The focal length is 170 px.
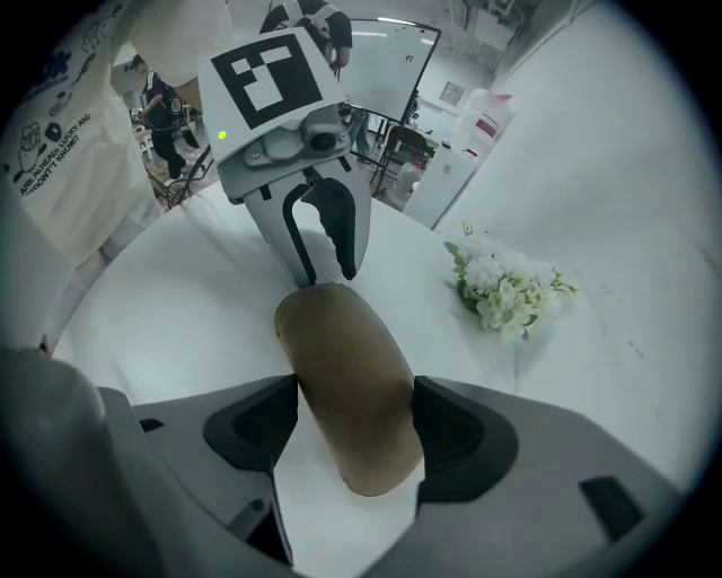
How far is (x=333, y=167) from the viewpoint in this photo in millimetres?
119

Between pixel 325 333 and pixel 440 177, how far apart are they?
1.259 m

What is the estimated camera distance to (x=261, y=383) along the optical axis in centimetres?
6.9

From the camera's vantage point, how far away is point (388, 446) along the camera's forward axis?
0.072 metres

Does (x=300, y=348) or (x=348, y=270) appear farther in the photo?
(x=348, y=270)

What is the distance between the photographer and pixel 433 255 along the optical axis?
0.271 meters

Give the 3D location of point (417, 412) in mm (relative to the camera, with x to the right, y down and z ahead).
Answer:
(30, 64, 75)

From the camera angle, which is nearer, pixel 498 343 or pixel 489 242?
pixel 489 242

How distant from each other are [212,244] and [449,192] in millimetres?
1265

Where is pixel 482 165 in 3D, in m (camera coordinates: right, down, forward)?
(0.726, -0.742, 0.755)

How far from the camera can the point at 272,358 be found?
0.131m

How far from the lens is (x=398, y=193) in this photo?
1.525 m

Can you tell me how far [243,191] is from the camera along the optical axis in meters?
0.095

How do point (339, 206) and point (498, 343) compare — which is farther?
point (498, 343)

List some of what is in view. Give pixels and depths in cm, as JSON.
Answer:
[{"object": "case", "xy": [344, 374], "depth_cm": 8.5}]

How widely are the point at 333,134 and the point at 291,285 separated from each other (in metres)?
0.138

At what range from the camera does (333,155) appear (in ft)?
0.372

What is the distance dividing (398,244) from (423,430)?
0.238 m
